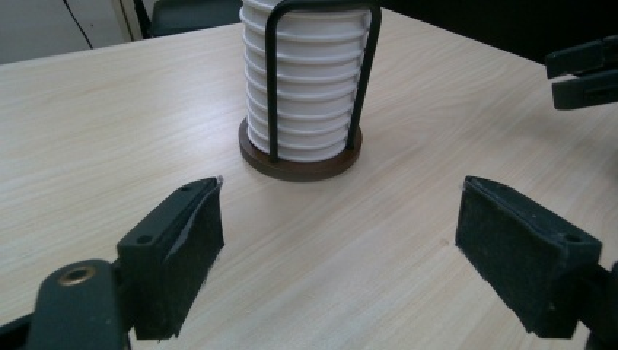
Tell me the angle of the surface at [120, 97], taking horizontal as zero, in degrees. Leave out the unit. 0
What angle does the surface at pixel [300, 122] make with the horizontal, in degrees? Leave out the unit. 86
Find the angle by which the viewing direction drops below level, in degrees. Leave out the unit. 43
